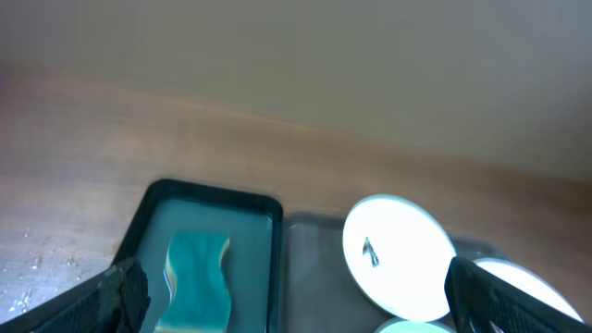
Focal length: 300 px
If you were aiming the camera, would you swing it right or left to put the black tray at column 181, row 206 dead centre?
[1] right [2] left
[2]
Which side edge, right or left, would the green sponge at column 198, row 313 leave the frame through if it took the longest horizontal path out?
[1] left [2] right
[2]
